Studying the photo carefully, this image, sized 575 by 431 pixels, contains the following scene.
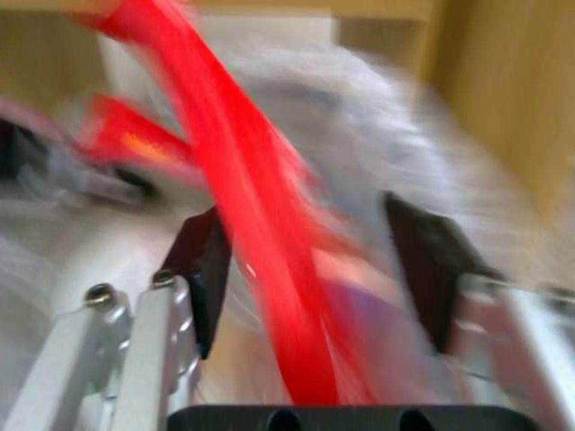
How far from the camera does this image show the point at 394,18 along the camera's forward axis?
39.0cm

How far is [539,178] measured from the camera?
38.2 cm

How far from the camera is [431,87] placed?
47.9cm

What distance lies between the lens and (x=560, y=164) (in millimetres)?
358

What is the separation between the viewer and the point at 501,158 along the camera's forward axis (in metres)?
0.432

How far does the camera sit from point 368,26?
0.412 metres

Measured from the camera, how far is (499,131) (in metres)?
0.434

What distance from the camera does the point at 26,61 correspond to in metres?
0.366

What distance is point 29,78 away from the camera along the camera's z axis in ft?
1.218
